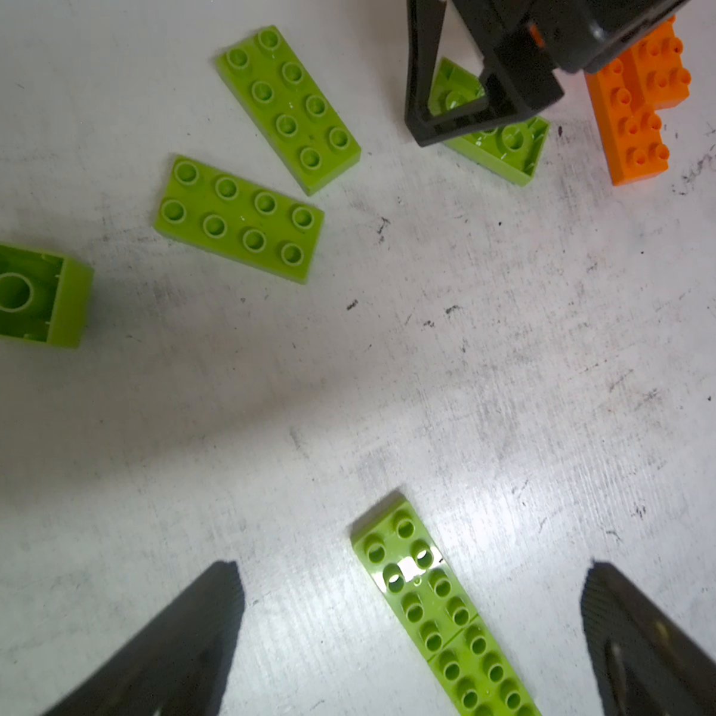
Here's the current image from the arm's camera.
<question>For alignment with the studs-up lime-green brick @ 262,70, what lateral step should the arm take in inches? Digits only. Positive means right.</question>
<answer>-2.6</answer>
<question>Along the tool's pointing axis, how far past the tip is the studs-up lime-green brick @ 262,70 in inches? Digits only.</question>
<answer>5.8</answer>
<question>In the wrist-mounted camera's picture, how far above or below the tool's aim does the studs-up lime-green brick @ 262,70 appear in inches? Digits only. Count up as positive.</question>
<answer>4.5</answer>
